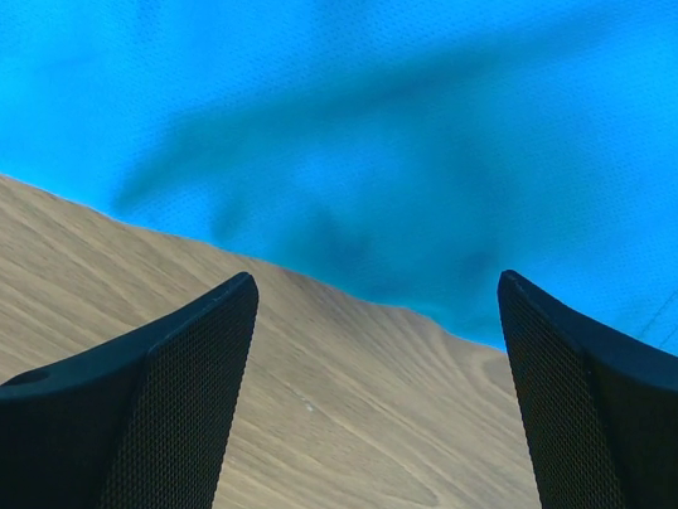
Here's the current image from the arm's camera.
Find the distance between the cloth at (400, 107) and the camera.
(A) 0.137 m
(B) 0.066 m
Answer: A
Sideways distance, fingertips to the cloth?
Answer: Right by 0.008 m.
